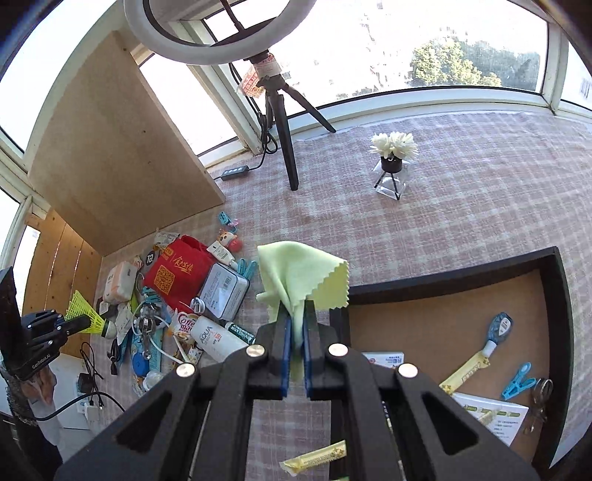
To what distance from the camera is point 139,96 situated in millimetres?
235

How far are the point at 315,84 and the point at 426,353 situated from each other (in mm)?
494

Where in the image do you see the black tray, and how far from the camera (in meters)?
(444,281), 0.202 meters

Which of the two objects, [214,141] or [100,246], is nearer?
[214,141]

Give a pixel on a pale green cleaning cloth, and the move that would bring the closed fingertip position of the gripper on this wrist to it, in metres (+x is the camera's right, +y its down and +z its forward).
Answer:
(300, 274), offset (0.001, -0.022, -0.011)

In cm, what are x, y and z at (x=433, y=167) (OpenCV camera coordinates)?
(22.1, -12.9, 30.5)

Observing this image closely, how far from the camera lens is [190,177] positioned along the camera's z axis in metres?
0.374

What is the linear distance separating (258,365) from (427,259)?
260 mm

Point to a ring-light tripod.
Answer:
[285, 148]

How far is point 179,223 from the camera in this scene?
0.458m

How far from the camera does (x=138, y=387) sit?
0.311 metres

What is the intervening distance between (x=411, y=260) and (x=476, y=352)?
0.491 feet

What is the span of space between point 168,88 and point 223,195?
269 mm

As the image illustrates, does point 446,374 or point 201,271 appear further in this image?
point 201,271

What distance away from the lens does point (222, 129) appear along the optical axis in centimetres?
44.9

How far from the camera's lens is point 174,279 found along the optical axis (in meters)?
0.322

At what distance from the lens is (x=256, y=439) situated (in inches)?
8.98

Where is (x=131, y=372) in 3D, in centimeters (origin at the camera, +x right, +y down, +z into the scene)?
(-36.2, 27.6, 34.6)

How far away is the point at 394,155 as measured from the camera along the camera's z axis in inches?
10.10

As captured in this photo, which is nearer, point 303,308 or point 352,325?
point 303,308
